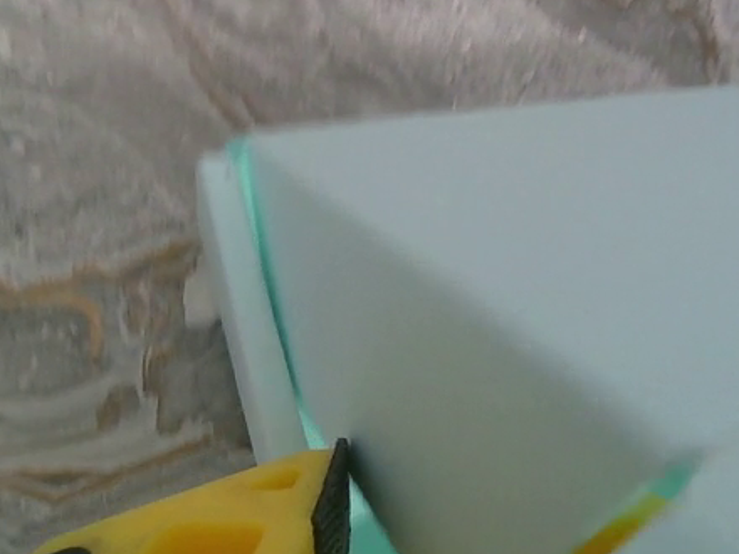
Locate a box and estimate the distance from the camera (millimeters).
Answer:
(615, 271), 79 millimeters

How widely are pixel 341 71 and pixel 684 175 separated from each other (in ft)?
0.33

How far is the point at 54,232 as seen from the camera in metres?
0.14

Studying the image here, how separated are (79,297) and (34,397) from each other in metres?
0.02

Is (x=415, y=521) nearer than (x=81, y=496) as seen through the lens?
Yes

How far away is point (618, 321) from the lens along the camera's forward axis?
0.07m

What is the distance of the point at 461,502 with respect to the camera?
8.1 centimetres

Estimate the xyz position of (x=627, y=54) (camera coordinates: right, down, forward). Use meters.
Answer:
(0.089, -0.077, 0.218)

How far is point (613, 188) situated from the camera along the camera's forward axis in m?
0.10

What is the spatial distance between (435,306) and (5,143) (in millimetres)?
114

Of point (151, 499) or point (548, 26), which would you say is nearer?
point (151, 499)

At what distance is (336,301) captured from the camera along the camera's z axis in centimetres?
10.4

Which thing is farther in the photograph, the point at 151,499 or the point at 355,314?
the point at 151,499

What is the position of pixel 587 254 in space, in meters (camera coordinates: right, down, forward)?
(0.028, -0.003, 0.082)

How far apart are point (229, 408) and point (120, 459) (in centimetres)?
2.4

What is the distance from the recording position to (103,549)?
0.218ft

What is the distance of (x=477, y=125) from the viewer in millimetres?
136

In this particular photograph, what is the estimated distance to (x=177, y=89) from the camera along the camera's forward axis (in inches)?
6.31
